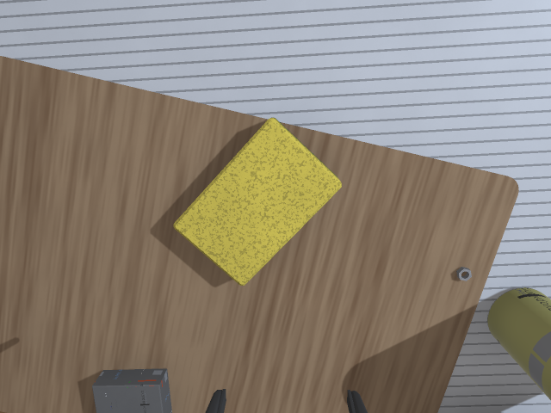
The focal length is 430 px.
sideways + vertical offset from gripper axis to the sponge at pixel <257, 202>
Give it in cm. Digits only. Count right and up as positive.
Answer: -2.1, 0.7
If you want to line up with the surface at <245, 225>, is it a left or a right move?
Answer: left
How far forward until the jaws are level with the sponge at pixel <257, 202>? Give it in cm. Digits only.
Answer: 20.3
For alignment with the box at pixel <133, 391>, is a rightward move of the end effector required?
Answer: No.
